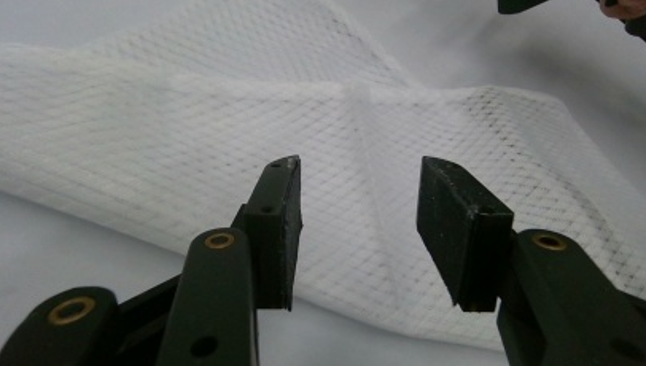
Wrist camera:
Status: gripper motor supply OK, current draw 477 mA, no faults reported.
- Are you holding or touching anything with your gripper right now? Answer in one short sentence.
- No, my gripper jaws are open with nothing held between them.
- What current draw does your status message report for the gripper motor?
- 477 mA
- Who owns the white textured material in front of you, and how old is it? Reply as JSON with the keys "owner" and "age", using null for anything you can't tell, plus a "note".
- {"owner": null, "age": null, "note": "I can't tell the owner or the age from the photo."}
- The cloth at column 186, row 124 — depth?
- 17.1 centimetres
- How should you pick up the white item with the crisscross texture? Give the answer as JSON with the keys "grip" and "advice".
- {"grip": "gentle pinch", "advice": "Pinch a fold or raised edge, close the jaws softly, and lift slowly so it doesn't snag or slip."}
